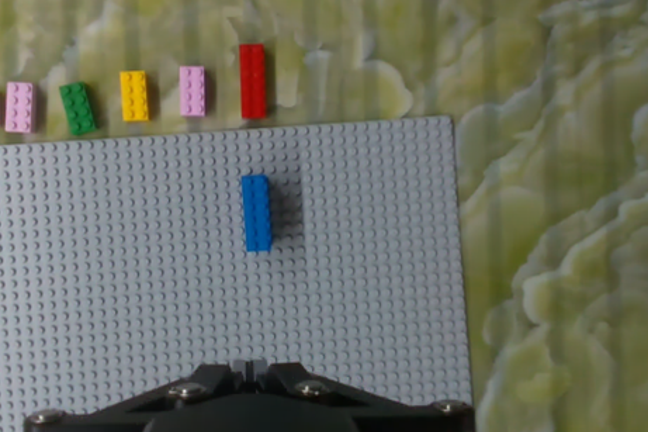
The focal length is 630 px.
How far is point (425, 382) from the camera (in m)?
0.420
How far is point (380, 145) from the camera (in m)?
0.420
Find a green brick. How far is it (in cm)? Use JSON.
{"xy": [79, 111], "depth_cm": 40.7}
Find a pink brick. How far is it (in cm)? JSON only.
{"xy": [191, 73], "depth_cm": 41.2}
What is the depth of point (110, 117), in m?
0.419
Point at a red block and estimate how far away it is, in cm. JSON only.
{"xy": [253, 96], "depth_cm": 41.2}
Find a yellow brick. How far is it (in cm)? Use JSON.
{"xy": [135, 109], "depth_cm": 41.0}
